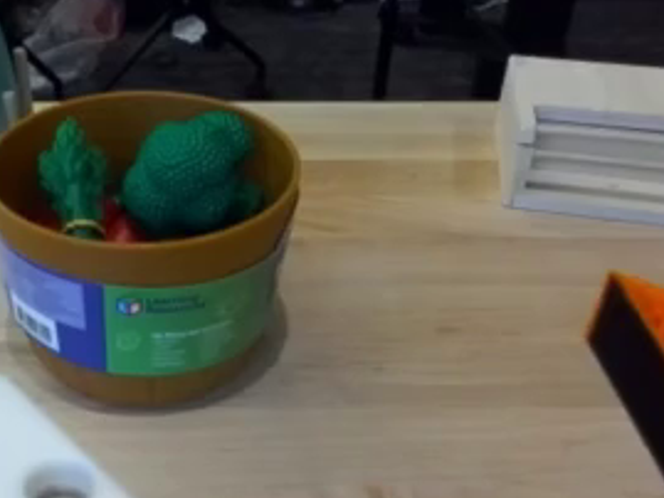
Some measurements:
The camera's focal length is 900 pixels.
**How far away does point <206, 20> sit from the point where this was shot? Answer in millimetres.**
2784 millimeters

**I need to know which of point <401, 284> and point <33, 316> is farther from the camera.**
Point <401, 284>

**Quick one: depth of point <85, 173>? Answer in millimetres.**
392 millimeters

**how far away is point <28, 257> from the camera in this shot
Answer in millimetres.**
349 millimeters

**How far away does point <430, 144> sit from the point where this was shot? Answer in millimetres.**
633 millimeters

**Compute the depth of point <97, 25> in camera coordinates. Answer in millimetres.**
2848 millimeters

